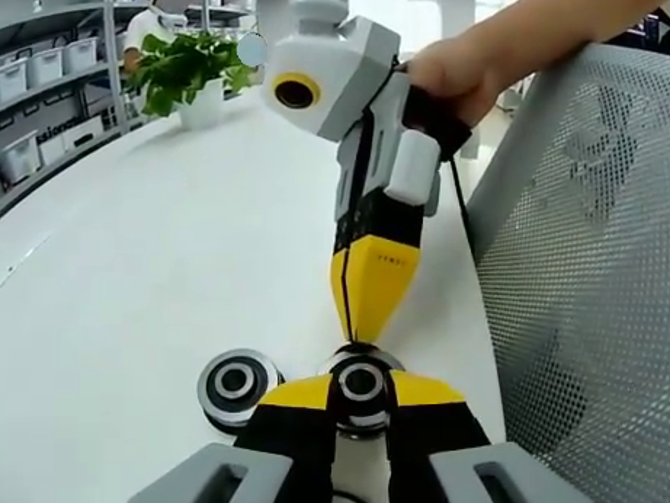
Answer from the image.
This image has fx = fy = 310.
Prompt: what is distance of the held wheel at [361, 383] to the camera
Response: 0.13 metres

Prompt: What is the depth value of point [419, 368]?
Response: 0.15 metres

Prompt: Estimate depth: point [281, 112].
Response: 0.17 metres

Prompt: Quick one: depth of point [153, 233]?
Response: 0.29 metres

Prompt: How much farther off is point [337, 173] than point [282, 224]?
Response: 0.09 metres

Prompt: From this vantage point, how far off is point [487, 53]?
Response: 0.16 metres

